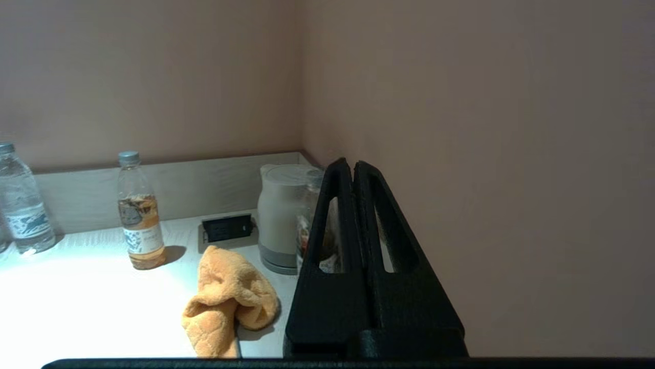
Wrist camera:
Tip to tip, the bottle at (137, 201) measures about 23.1 cm.
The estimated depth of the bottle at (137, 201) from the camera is 60.4 cm.
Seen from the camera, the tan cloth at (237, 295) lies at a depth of 46.8 cm.
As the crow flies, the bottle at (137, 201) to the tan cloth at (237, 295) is 28.9 cm.
